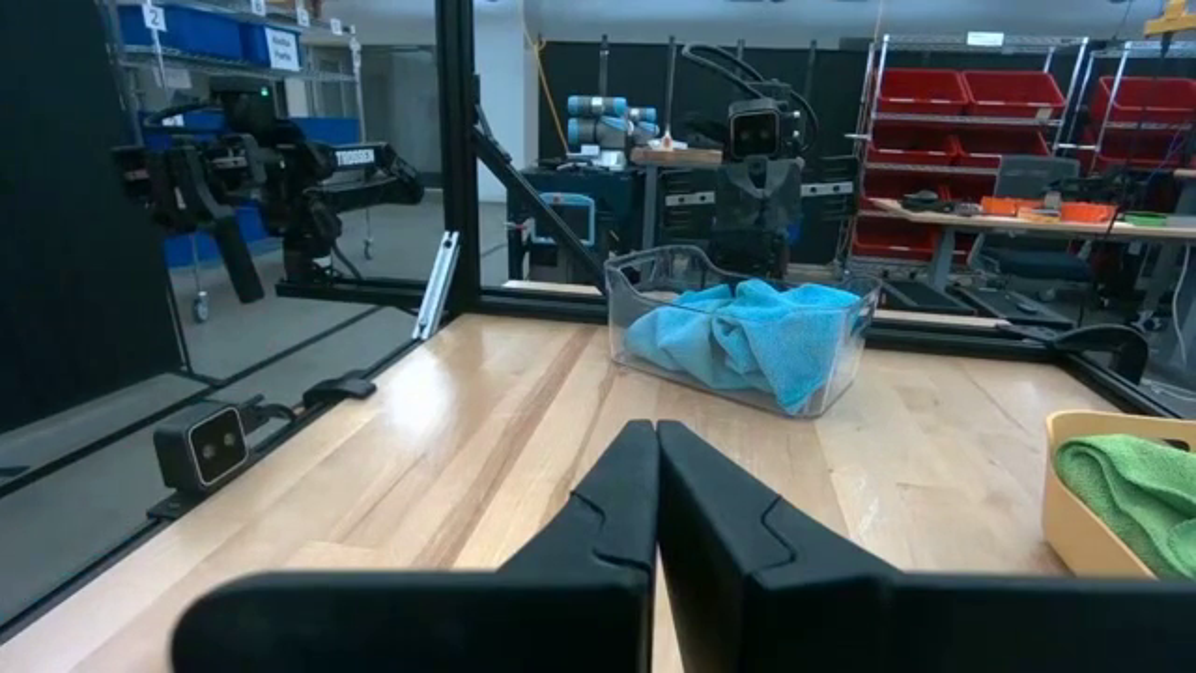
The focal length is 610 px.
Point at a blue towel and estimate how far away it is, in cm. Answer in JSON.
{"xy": [750, 339], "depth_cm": 53.4}
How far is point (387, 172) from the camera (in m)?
0.72
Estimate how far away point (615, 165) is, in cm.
255.2
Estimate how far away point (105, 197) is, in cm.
225.7
